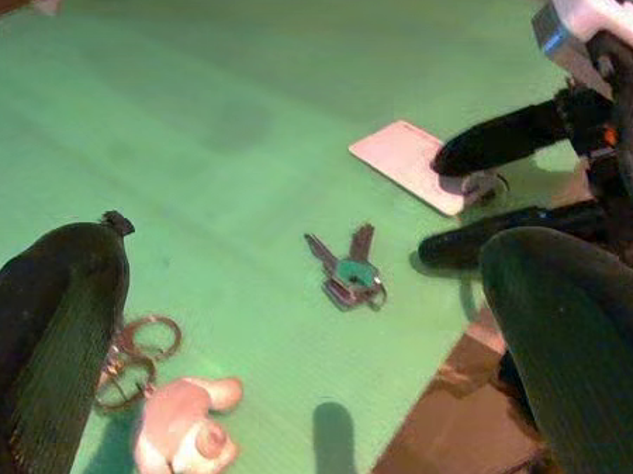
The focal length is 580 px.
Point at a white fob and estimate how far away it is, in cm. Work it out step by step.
Position in the image: (180, 428)
Edges: (136, 432), (230, 439)
Apparent span = √((230 - 136)² + (439 - 432)²) = 94 px
Physical span ≈ 3.6 cm
Distance from the camera = focal length × physical span / apparent span = 580 × 3.6 / 94 = 22.2 cm
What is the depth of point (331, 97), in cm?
41.3
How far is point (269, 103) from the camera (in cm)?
41.0
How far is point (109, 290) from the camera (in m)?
0.090
